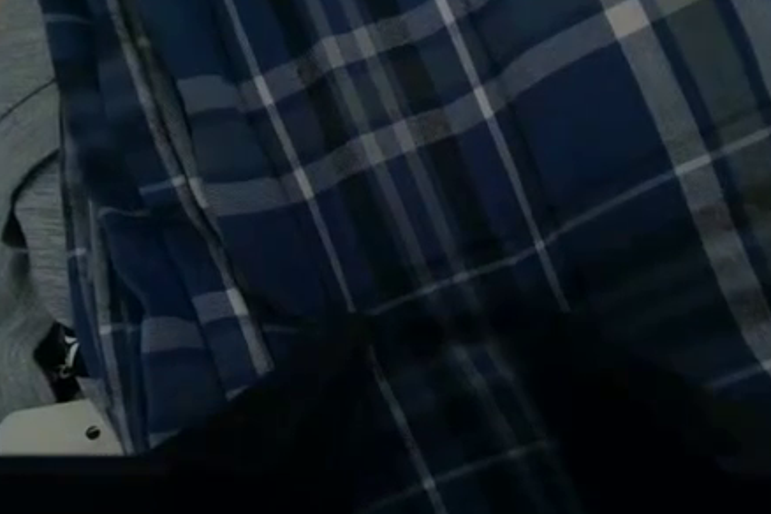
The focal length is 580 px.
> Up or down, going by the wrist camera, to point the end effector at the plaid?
up
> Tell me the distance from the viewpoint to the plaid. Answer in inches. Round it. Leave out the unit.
5
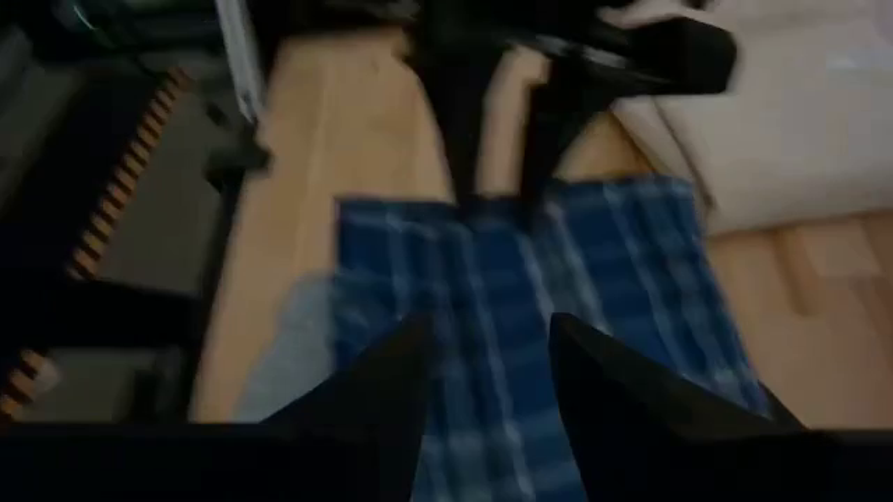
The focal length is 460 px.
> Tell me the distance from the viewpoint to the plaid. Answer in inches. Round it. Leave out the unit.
8
